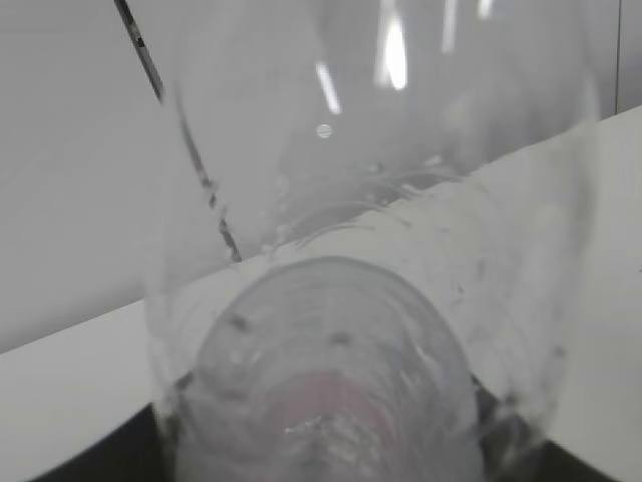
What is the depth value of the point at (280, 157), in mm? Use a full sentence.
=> The point at (280, 157) appears at a camera distance of 360 mm.
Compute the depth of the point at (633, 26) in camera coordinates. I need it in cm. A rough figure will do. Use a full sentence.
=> From the viewpoint of this photo, the point at (633, 26) is 44 cm away.
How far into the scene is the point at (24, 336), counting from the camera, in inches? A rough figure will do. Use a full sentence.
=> The camera is separated from the point at (24, 336) by 16 in.
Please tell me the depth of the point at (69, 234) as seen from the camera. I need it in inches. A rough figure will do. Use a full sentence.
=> The point at (69, 234) is at a depth of 15 in.
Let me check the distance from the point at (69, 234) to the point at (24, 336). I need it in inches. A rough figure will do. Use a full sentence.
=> The distance separating the point at (69, 234) and the point at (24, 336) is roughly 4 in.
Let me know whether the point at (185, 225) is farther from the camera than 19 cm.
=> yes
